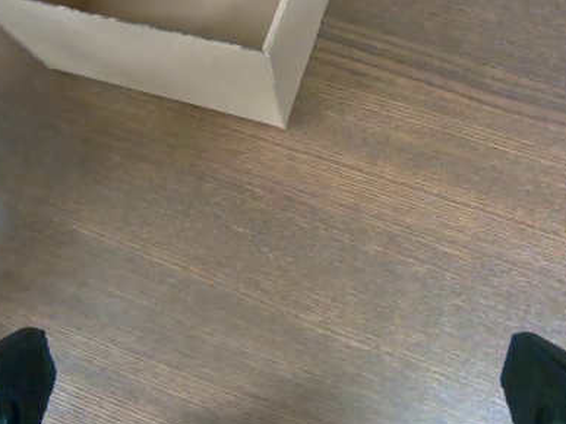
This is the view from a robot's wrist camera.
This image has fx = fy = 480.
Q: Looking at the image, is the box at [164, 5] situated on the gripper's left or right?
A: left
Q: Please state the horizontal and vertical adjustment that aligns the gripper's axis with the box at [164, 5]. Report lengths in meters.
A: left 0.092 m / up 0.041 m
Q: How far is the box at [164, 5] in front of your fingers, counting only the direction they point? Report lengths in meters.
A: 0.320 m
